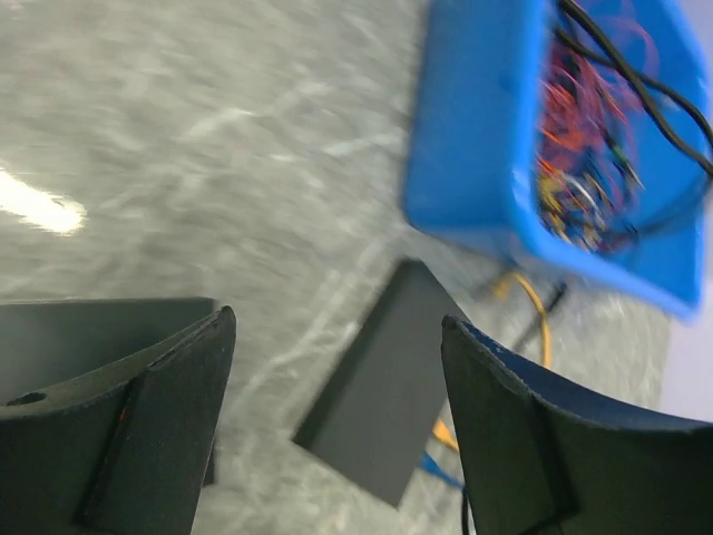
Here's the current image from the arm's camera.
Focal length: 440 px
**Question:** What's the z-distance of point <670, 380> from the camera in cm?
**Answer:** 79.2 centimetres

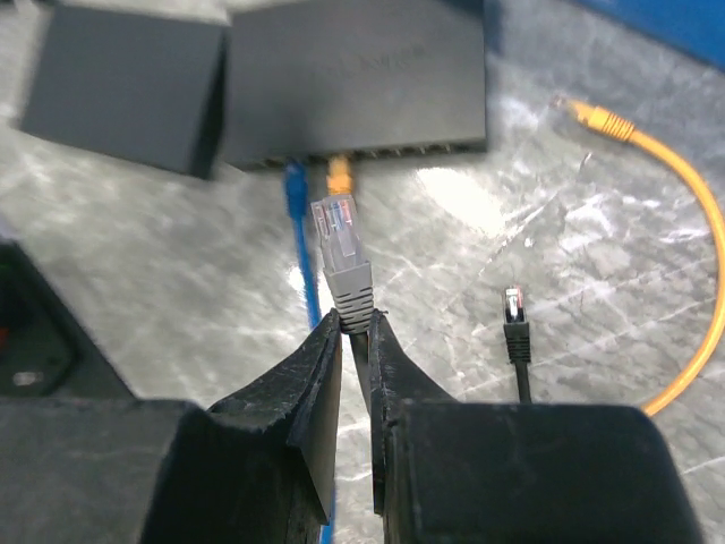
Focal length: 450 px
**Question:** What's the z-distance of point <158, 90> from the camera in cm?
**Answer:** 29.7 centimetres

